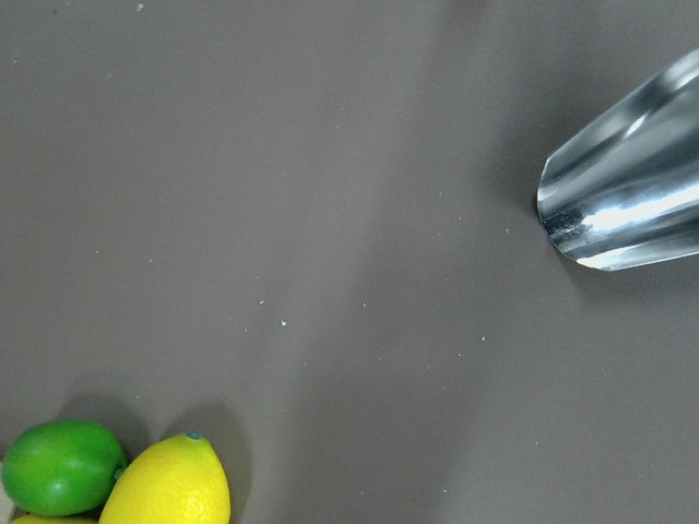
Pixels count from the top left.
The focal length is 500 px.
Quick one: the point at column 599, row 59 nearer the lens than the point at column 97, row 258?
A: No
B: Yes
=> B: Yes
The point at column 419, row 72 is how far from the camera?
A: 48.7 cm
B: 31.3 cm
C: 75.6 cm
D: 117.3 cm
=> B: 31.3 cm
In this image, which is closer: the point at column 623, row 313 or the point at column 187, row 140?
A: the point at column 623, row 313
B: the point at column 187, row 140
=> A: the point at column 623, row 313
